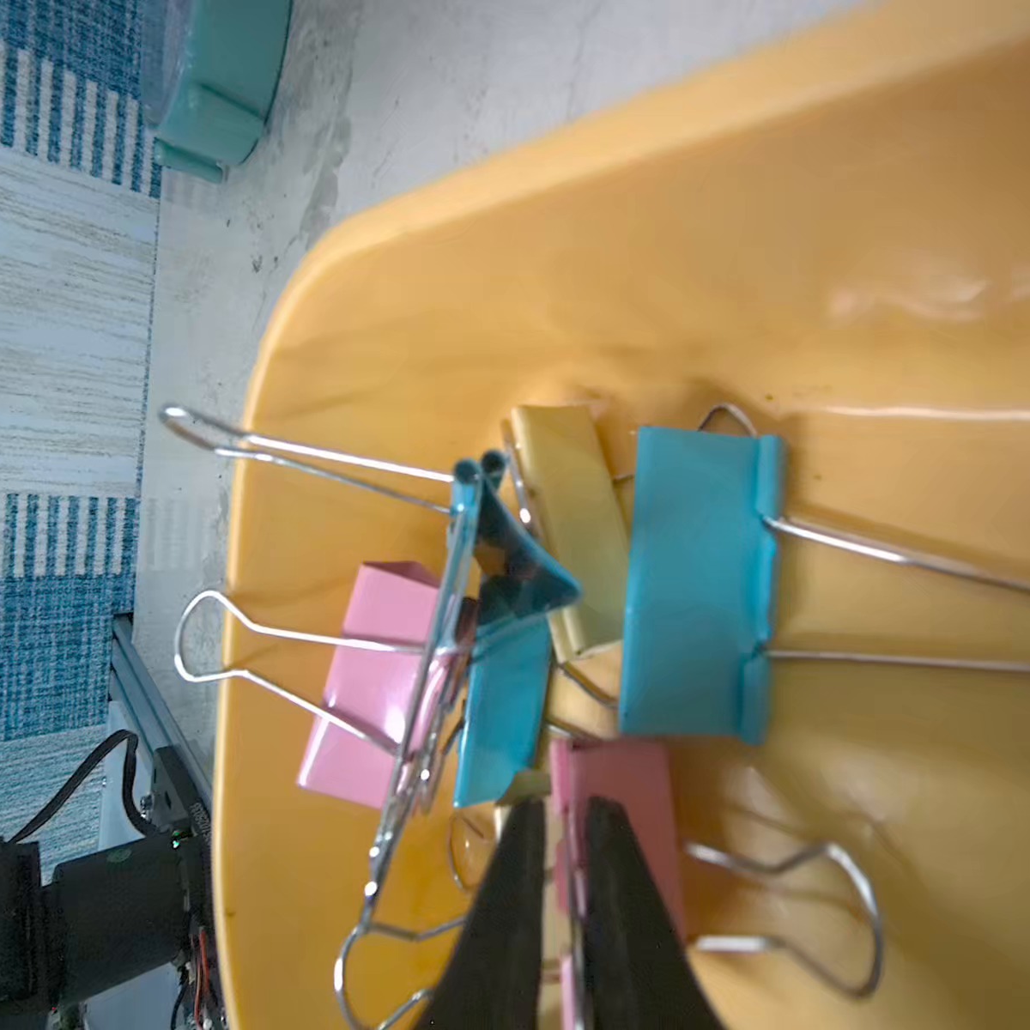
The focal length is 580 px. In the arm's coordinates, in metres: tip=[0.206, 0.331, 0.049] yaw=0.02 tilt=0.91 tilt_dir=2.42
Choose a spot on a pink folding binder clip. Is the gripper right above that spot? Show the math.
Pink folding binder clip: at (616, 777)
Spot straight below the gripper: (640, 805)
Error right in the picture ≈ 0.001 m
Error up in the picture ≈ 0.007 m
Picture right, in the arm's axes = (cos(yaw), sin(yaw)) = (cos(0.02), sin(0.02)) = (1.000, 0.020)
Picture up, in the arm's axes = (-sin(yaw), cos(yaw)) = (-0.020, 1.000)
Move = error right * picture right + error up * picture up = 0.001 * (1.000, 0.020) + 0.007 * (-0.020, 1.000) = (0.001, 0.007) m
New position = tip + move = (0.206, 0.331) + (0.001, 0.007) = (0.207, 0.338) m
Distance to move = sqrt(0.001^2 + 0.007^2) = 0.007 m
Lined up (within 0.02 m)? 0.007 < 0.02, so yes
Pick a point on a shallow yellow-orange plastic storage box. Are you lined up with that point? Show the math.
Shallow yellow-orange plastic storage box: at (906, 224)
Spot straight below the gripper: (640, 805)
Error right in the picture ≈ 0.055 m
Error up in the picture ≈ 0.072 m
Picture right, in the arm's axes = (cos(yaw), sin(yaw)) = (cos(0.02), sin(0.02)) = (1.000, 0.020)
Picture up, in the arm's axes = (-sin(yaw), cos(yaw)) = (-0.020, 1.000)
Move = error right * picture right + error up * picture up = 0.055 * (1.000, 0.020) + 0.072 * (-0.020, 1.000) = (0.054, 0.073) m
New position = tip + move = (0.206, 0.331) + (0.054, 0.073) = (0.260, 0.404) m
Distance to move = sqrt(0.054^2 + 0.073^2) = 0.091 m
Lined up (within 0.02 m)? 0.091 >= 0.02, so no
